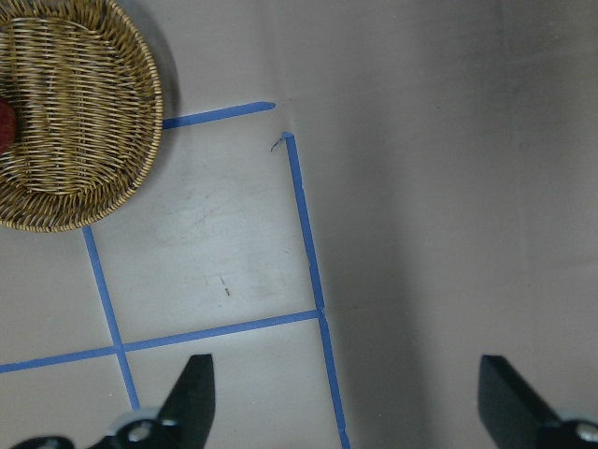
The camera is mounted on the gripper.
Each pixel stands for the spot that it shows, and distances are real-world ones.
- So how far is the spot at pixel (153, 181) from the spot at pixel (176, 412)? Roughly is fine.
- 39 centimetres.
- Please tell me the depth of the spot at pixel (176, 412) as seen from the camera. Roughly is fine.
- 11 centimetres.
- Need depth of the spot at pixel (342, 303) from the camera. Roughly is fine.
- 50 centimetres.
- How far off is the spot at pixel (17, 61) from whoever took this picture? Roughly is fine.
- 44 centimetres.
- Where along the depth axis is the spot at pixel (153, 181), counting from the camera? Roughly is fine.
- 47 centimetres.
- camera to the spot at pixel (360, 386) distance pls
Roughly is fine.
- 53 centimetres.
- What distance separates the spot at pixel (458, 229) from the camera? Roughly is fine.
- 49 centimetres.
